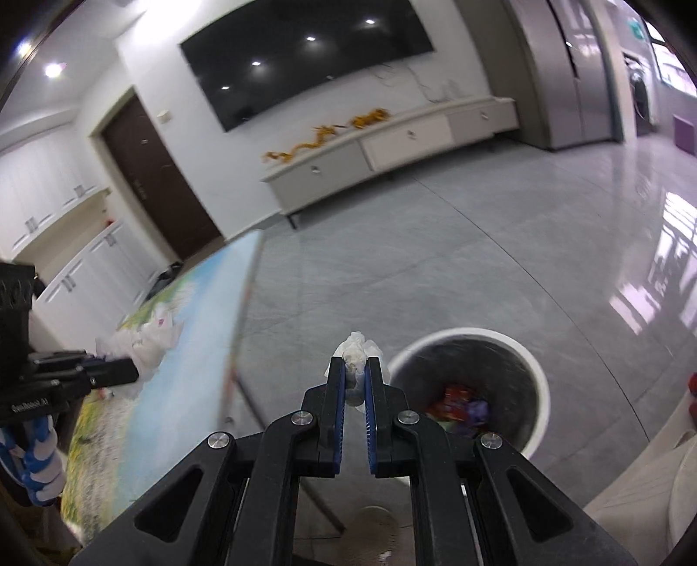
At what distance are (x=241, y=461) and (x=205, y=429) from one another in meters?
0.17

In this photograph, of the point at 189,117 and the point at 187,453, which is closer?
the point at 187,453

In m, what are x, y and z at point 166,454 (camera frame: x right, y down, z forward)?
(-0.177, 0.148, 0.174)

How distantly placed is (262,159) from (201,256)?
1.25m

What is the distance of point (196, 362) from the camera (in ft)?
0.84

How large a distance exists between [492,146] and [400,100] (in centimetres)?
76.3

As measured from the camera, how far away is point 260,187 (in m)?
1.78

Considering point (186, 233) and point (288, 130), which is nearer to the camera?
point (288, 130)

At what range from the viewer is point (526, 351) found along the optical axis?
0.31 metres

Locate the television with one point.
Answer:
(305, 65)

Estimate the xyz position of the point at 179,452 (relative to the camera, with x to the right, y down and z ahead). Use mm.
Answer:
(-154, 138, 171)

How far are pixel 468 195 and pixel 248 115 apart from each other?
1.45 metres

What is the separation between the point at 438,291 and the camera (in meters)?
0.83

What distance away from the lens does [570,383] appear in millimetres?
443

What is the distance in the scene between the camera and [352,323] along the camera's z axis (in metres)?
0.88

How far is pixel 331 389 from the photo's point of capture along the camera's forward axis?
9.3 centimetres

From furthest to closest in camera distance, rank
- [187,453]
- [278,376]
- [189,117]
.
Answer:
1. [189,117]
2. [278,376]
3. [187,453]

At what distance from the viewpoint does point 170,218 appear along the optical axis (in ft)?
7.66
